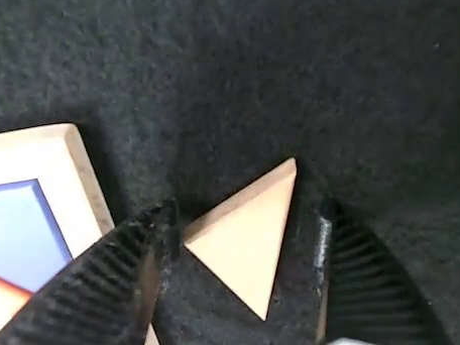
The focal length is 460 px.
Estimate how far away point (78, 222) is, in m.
0.118
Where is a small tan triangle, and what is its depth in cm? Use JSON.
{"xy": [247, 238], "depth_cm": 11.8}
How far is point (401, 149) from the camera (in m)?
0.111
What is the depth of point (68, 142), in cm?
10.8
